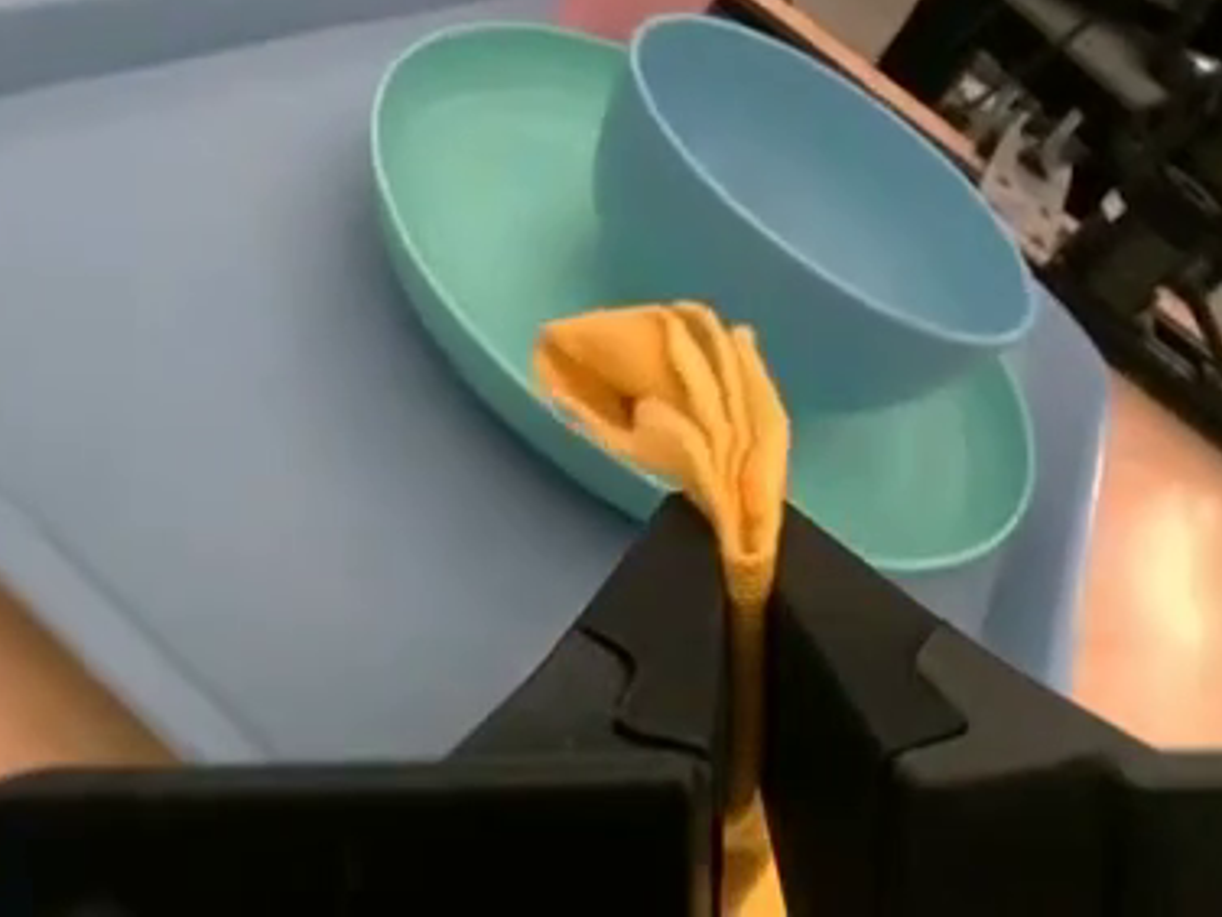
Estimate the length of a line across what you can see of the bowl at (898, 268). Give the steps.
Actual size ~ 14.0 cm
Edge pixels: (609, 111), (993, 355)
Size in pixels = sqrt((993 - 609)**2 + (355 - 111)**2) = 455 px
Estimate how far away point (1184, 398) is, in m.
0.604
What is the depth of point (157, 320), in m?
0.279
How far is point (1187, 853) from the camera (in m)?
0.036
